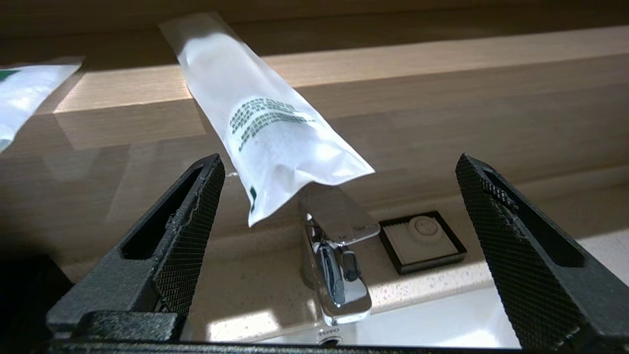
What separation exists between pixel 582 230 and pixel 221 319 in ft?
1.772

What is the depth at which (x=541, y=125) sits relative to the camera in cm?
44.5

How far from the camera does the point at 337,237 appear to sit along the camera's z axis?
0.900ft

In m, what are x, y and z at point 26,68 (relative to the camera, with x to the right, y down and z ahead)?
(-0.147, -0.058, 0.162)

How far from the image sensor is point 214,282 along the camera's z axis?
0.418 meters

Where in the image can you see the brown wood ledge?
(442,54)

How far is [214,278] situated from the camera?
423 millimetres

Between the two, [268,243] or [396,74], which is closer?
[396,74]

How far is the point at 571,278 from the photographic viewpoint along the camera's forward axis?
73 millimetres

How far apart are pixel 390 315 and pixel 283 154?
0.366 m

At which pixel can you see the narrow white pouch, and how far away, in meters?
[266, 122], 0.104 meters

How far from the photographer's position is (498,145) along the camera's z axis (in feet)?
1.478

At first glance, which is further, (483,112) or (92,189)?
(483,112)

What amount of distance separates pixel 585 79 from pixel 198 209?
285mm

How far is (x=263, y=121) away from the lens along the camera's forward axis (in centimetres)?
10.5

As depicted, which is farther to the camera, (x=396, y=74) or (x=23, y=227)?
(x=23, y=227)

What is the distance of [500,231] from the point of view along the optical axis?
9.5 cm

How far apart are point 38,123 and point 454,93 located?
0.233 m

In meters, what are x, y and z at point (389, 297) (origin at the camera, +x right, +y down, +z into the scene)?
(0.093, 0.144, 0.405)
